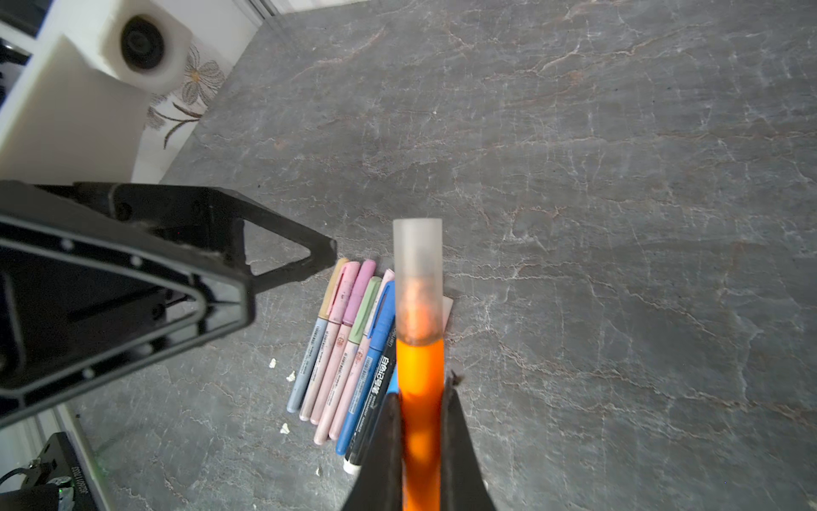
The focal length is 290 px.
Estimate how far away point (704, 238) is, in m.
0.19
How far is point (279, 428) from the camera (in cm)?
26.8
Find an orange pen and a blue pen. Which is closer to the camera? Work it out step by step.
Orange pen: pixel (418, 233), depth ~ 8.7 cm
Blue pen: pixel (384, 318), depth ~ 24.7 cm
Compare the depths: 8.7 < 24.7
Closer to the camera: orange pen
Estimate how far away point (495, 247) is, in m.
0.25
